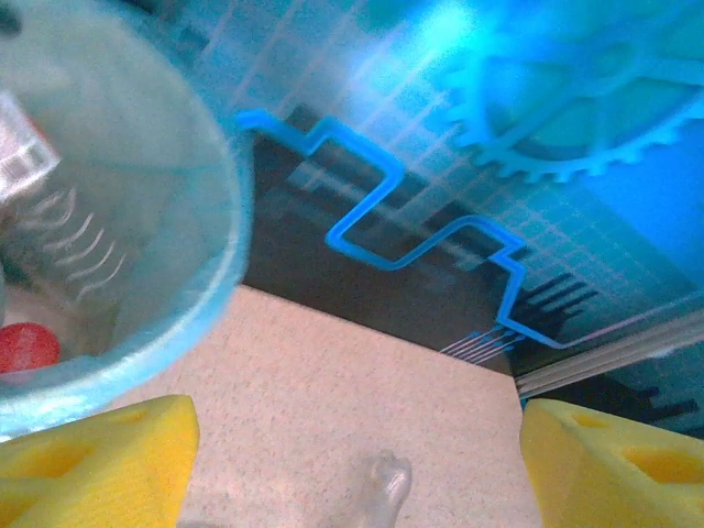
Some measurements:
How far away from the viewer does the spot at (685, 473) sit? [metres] Around 0.067 m.
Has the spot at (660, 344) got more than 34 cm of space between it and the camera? Yes.
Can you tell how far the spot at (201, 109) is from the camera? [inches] Around 10.8 in.
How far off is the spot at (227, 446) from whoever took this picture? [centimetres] Around 48.5 cm.
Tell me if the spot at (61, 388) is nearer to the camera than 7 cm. No.
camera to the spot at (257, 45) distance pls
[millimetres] Around 344 mm.
